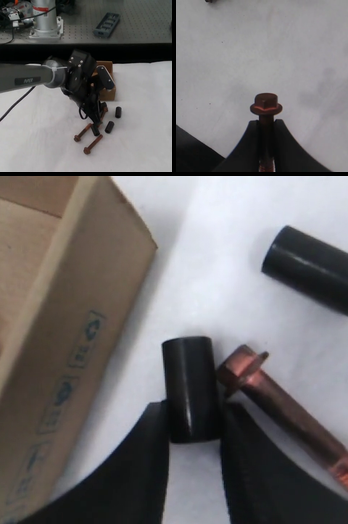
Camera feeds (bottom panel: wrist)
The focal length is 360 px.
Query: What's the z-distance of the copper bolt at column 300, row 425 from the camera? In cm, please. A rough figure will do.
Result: Around 10 cm
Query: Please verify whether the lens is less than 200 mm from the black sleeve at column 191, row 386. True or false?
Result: True
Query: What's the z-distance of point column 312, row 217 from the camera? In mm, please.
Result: Around 114 mm
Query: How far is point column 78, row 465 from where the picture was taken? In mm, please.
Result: Around 127 mm
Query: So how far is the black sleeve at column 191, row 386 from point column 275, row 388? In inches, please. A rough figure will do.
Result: Around 1 in
